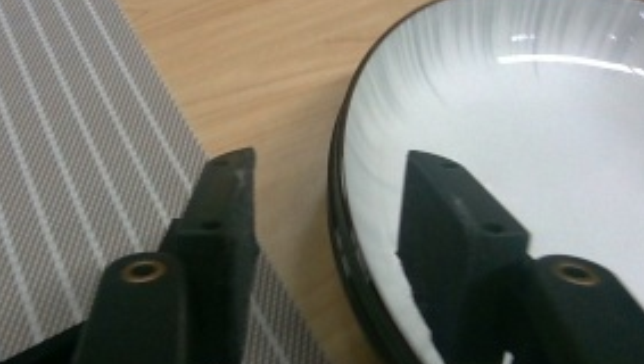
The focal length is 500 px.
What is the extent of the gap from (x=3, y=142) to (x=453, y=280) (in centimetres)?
17.9

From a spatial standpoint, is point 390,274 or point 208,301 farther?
point 390,274

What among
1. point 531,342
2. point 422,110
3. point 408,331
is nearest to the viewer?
point 531,342

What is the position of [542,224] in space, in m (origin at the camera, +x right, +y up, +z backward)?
(0.078, -0.015, -0.183)

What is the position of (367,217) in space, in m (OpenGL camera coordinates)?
(0.013, -0.010, -0.148)

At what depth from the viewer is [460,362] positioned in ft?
0.274

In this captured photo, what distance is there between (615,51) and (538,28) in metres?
0.036

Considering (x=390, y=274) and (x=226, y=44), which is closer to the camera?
(x=390, y=274)

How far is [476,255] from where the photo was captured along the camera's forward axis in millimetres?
77

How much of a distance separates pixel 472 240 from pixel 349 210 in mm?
65

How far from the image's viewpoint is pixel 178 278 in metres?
0.068

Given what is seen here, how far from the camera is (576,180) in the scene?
194 mm

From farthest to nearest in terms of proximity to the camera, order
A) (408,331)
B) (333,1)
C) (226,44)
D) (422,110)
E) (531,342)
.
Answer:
(333,1) → (226,44) → (422,110) → (408,331) → (531,342)

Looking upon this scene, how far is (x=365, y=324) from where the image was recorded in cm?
13.1

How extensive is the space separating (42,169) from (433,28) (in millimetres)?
158

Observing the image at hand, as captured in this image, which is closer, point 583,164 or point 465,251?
point 465,251

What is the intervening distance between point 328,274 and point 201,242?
10.2 centimetres

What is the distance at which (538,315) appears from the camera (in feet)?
0.221

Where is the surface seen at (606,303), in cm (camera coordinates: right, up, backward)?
(3.6, -1.6, -6.6)

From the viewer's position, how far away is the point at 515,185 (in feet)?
0.620

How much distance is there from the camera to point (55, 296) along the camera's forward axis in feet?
0.507

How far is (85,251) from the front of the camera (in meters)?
0.164

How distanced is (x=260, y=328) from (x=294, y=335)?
0.011m
